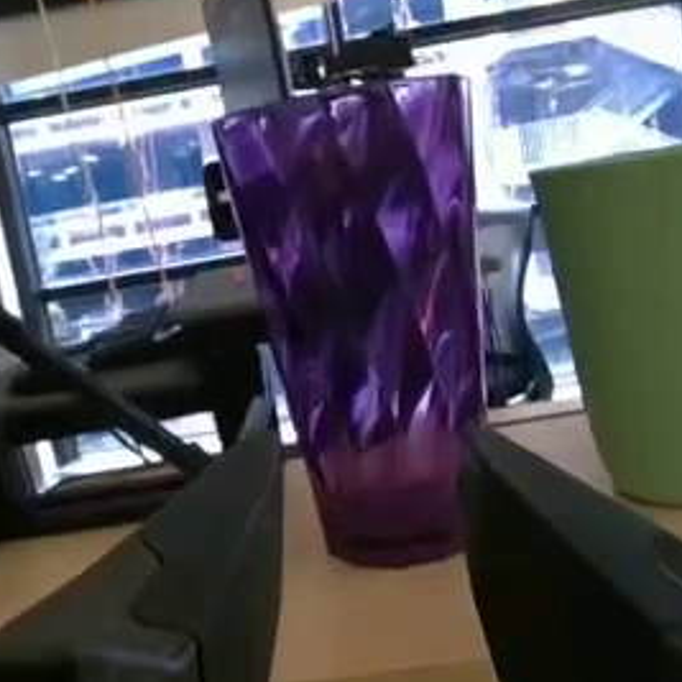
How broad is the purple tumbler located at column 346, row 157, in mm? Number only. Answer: 69
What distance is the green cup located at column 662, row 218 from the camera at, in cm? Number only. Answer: 26.2
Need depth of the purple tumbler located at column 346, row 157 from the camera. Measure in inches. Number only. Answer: 9.4
